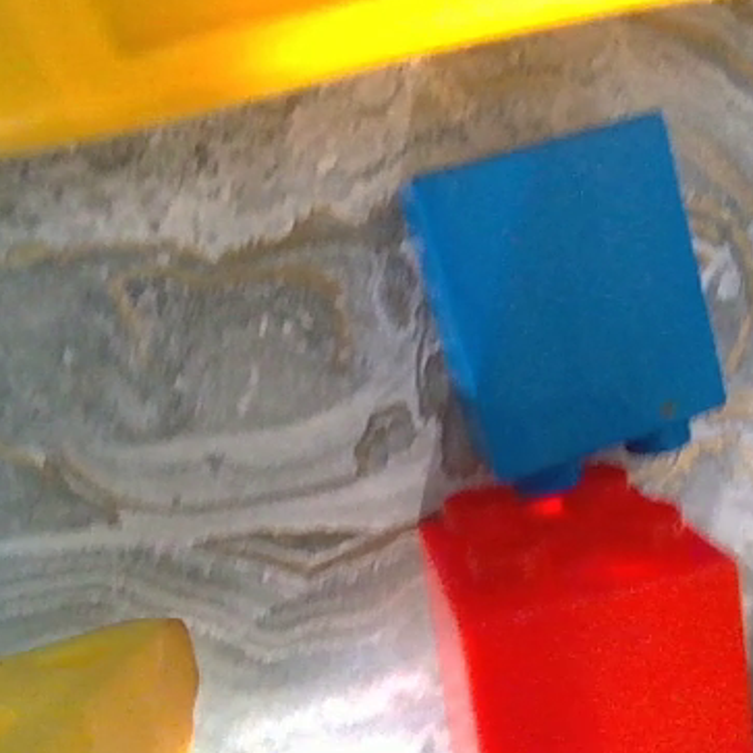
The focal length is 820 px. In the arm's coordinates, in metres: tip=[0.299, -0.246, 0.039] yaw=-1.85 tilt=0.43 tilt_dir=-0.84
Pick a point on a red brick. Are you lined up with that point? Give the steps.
Red brick: at (581, 675)
Going straight down, the gripper lands at: (498, 660)
Error right in the picture ≈ 0.009 m
Error up in the picture ≈ -0.001 m
Picture right, in the arm's axes = (cos(yaw), sin(yaw)) = (cos(-1.85), sin(-1.85)) = (-0.276, -0.961)
Picture up, in the arm's axes = (-sin(yaw), cos(yaw)) = (0.961, -0.276)
Move = error right × picture right + error up × picture up = 0.009 × (-0.276, -0.961) + (-0.001) × (0.961, -0.276) = (-0.003, -0.008) m
Goal = tip + move = (0.299, -0.246) + (-0.003, -0.008) = (0.296, -0.254) m
Length of the move = √((-0.003)² + (-0.008)²) = 0.009 m
Lined up (within 0.02 m)? 0.009 < 0.02, so yes
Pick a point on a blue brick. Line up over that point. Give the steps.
Blue brick: at (563, 301)
Going straight down, the gripper lands at: (498, 660)
Error right in the picture ≈ 0.009 m
Error up in the picture ≈ 0.040 m
Picture right, in the arm's axes = (cos(yaw), sin(yaw)) = (cos(-1.85), sin(-1.85)) = (-0.276, -0.961)
Picture up, in the arm's axes = (-sin(yaw), cos(yaw)) = (0.961, -0.276)
Move = error right × picture right + error up × picture up = 0.009 × (-0.276, -0.961) + 0.040 × (0.961, -0.276) = (0.036, -0.020) m
Goal = tip + move = (0.299, -0.246) + (0.036, -0.020) = (0.335, -0.266) m
Length of the move = √(0.036² + (-0.020)²) = 0.041 m
Lined up before moving (within 0.02 m)? 0.041 ≥ 0.02, so no
